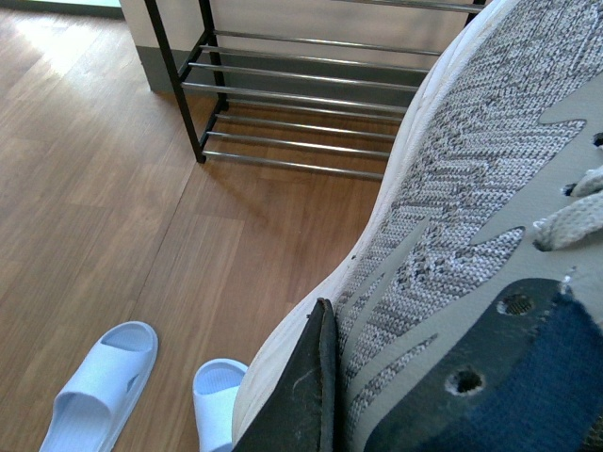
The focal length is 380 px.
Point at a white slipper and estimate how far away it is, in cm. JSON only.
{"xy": [95, 404], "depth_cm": 52.5}
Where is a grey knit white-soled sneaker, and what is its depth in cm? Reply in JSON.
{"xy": [469, 306], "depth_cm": 6.6}
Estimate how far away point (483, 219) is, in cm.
7.6
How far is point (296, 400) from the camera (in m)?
0.064
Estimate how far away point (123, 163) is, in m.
0.786
